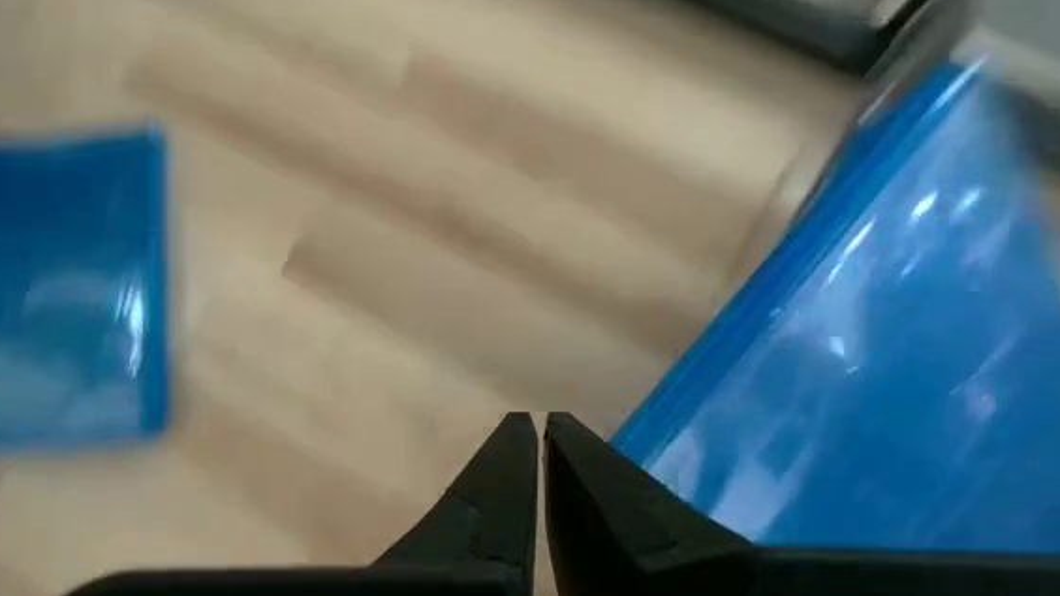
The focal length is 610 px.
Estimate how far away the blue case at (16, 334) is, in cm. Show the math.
True size ≈ 13.7 cm
Opposite edges: (13, 142), (18, 446)
Apparent size = √((18 − 13)² + (446 − 142)²) = 304 px
Distance from the camera = focal length × true size / apparent size = 610 × 13.7 / 304 = 27.5 cm
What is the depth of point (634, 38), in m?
0.263
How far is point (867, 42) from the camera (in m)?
0.245
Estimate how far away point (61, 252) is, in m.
0.263
